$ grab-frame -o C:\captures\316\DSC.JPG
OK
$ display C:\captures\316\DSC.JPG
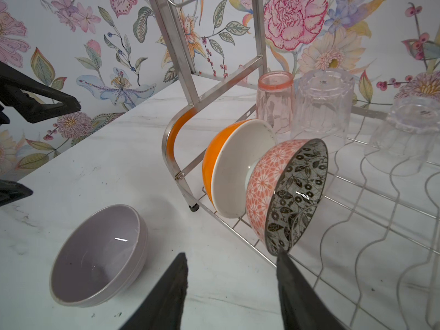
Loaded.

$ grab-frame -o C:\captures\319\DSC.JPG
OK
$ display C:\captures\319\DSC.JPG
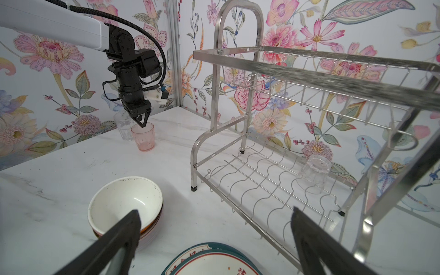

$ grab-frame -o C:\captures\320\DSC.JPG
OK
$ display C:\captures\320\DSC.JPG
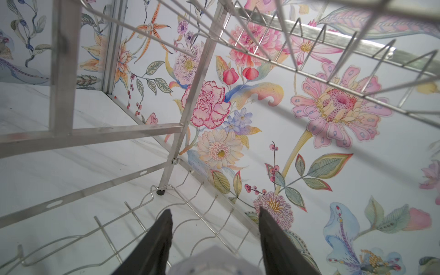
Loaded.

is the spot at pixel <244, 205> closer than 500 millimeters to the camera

Yes.

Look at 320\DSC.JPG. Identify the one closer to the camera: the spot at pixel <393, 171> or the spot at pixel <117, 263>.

The spot at pixel <117, 263>.

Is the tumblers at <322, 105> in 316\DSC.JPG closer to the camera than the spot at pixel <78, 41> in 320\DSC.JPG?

No.

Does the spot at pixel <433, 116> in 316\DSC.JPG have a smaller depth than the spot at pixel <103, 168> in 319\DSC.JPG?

Yes.

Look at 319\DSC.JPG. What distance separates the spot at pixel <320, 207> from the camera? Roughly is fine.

About 404 millimeters.

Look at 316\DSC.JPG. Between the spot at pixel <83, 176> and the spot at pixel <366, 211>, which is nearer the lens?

The spot at pixel <366, 211>.

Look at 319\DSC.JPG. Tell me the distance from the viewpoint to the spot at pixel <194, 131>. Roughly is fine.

About 683 millimeters.

